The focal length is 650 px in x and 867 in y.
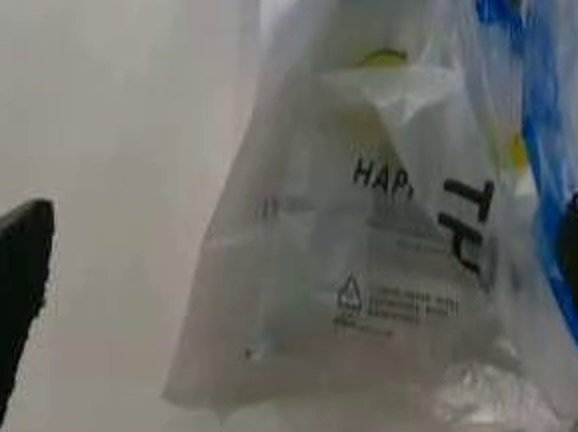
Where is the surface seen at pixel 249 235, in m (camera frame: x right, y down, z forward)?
(-0.024, 0.009, 0.400)

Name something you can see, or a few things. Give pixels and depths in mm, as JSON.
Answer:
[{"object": "bag", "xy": [453, 183], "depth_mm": 382}]

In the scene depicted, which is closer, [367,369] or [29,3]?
[29,3]

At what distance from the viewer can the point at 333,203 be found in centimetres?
45.8

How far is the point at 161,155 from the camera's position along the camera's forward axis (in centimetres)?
46.9

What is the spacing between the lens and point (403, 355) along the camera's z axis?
1.710ft

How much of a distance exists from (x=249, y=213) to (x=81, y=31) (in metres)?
0.152

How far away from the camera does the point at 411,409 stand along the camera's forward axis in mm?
592

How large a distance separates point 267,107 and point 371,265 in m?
0.174

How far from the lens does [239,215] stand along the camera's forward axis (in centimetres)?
38.9

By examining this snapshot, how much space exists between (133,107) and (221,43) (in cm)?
7.1

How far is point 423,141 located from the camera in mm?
381

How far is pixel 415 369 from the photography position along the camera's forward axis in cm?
52.1

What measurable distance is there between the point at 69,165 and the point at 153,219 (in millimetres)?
68

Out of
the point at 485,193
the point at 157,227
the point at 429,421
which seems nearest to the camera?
the point at 485,193

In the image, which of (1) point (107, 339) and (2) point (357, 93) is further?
(1) point (107, 339)

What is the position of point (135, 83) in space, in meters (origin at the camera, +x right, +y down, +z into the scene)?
(-0.107, -0.069, 0.449)

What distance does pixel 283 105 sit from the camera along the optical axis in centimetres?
37.4
